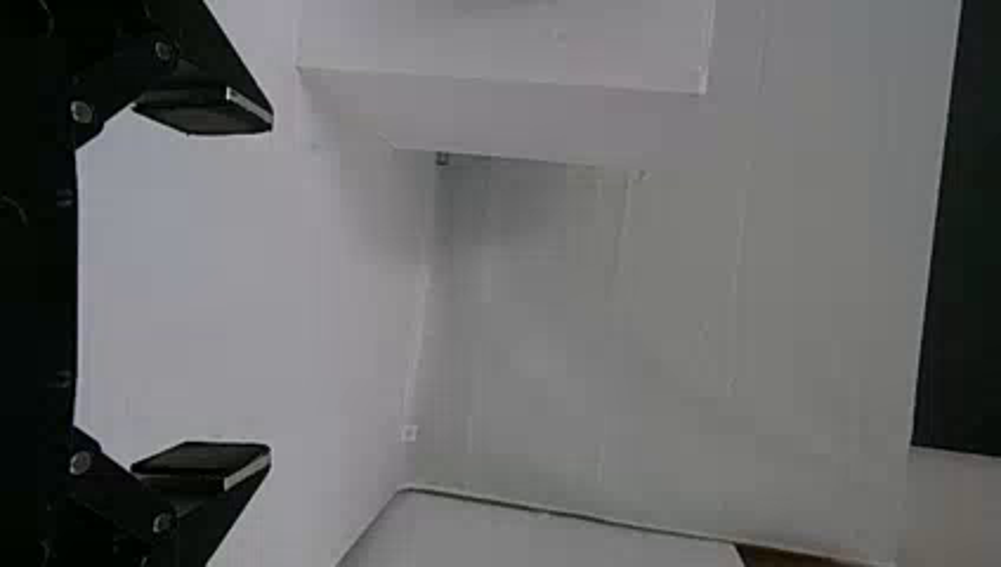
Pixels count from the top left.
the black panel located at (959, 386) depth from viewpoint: 0.996 m
